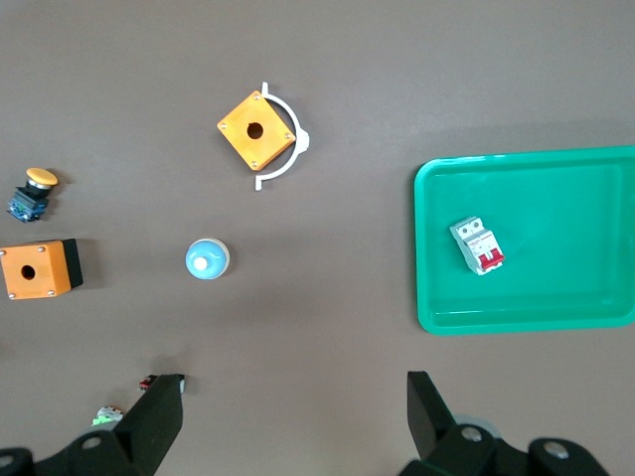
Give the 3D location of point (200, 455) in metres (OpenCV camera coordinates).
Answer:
(-0.203, 0.377, 0.659)

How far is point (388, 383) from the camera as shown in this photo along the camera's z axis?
2.039ft

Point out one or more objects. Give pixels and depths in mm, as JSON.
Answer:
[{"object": "green tray", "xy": [435, 298], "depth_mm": 593}]

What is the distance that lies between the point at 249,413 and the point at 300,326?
180 millimetres

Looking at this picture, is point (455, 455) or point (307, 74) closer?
point (455, 455)

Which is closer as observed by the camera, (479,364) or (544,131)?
(544,131)

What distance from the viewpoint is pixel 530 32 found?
528 millimetres

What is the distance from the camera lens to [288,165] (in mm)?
555

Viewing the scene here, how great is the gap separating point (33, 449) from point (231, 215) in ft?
1.817

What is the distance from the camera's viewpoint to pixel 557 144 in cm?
55.1

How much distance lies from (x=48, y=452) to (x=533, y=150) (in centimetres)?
94.2

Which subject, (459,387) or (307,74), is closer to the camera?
(307,74)

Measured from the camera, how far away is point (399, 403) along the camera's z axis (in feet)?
2.054

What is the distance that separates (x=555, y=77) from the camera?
53.6 centimetres

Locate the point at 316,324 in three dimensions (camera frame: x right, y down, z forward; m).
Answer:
(-0.002, 0.138, 0.611)

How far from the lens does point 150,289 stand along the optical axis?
61.4 cm

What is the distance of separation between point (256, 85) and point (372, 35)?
178 mm

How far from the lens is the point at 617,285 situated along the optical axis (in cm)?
57.3
